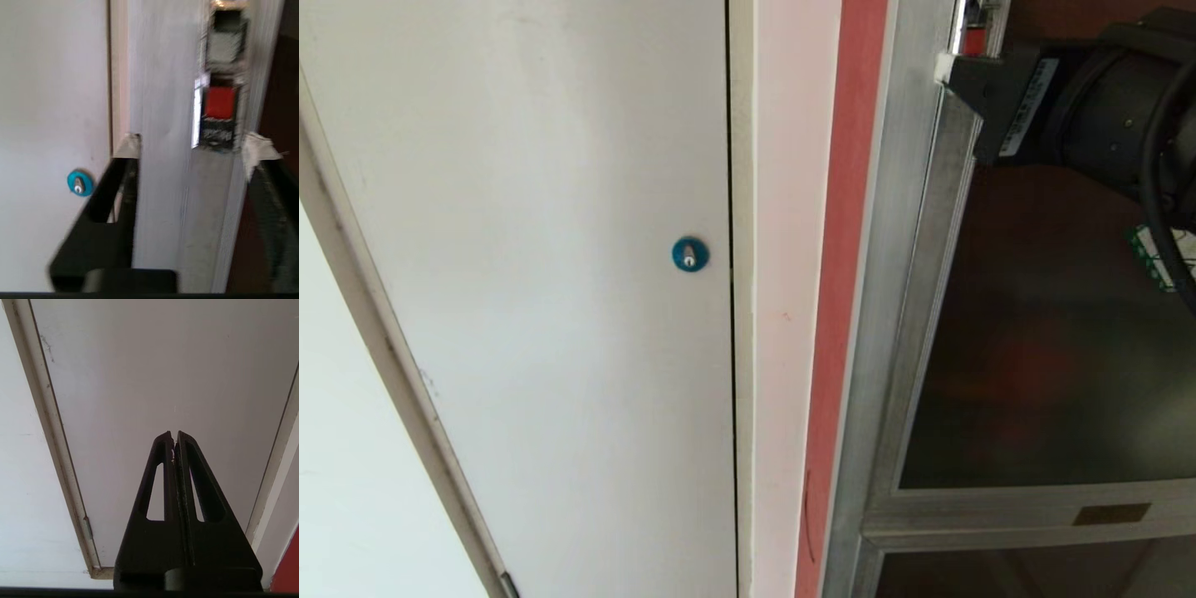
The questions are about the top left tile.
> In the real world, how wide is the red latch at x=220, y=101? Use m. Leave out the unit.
0.015
